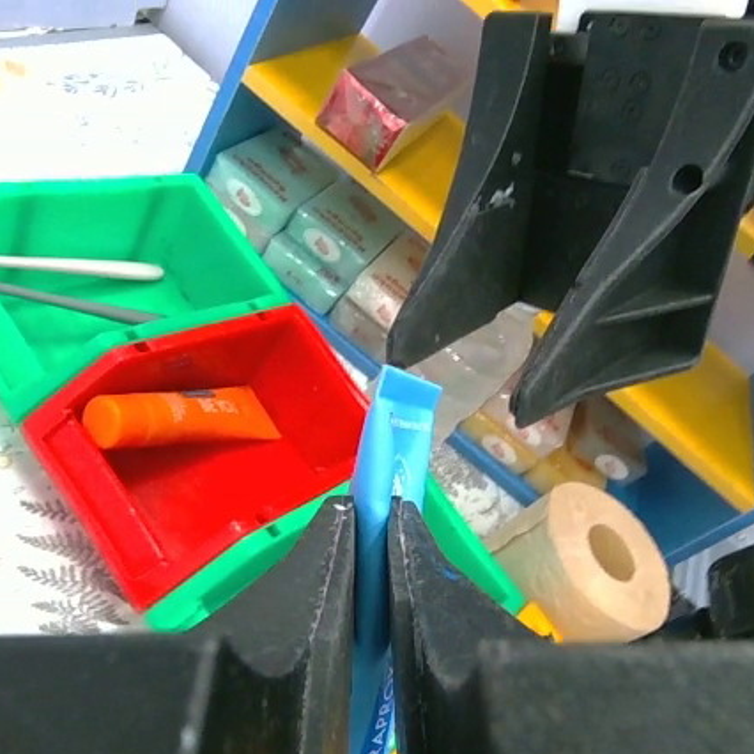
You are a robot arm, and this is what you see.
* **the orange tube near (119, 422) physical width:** 2.8cm
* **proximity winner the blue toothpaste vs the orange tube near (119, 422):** the blue toothpaste
